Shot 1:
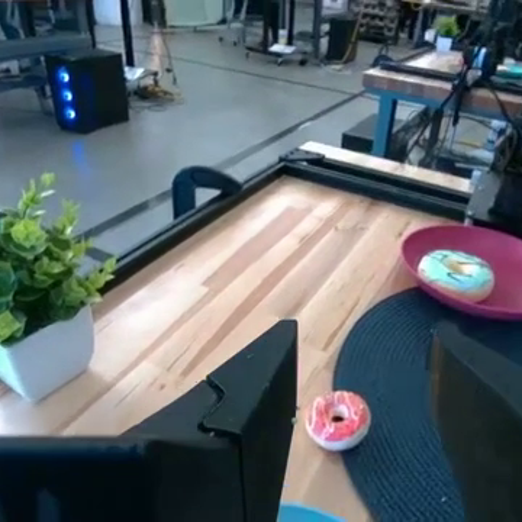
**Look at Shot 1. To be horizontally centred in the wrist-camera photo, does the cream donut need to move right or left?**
left

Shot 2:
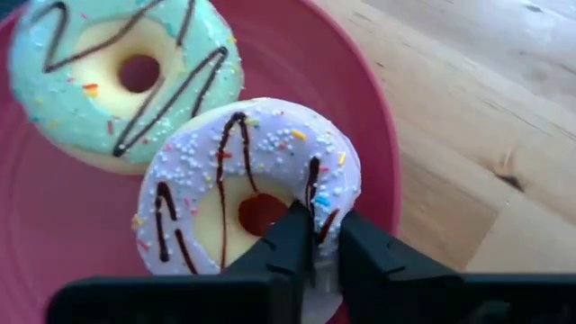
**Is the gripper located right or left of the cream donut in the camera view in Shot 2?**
right

